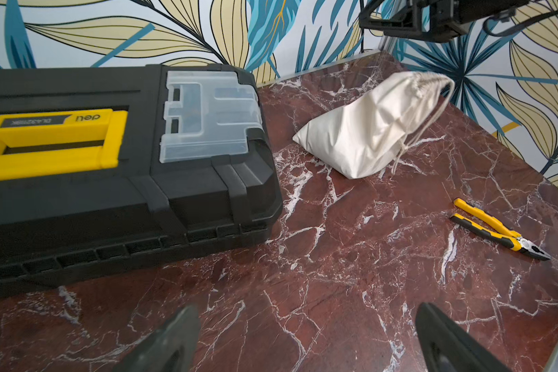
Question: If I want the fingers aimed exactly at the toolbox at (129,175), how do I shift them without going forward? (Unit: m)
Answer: 0.156 m to the left, 0.004 m up

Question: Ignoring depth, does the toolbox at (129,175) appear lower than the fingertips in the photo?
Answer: no

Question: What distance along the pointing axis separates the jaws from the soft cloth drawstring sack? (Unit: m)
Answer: ~0.338 m

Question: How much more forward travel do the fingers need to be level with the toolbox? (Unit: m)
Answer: ~0.120 m

